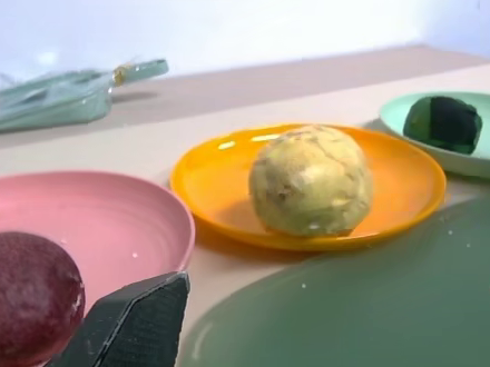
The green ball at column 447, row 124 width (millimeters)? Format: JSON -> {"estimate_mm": 41}
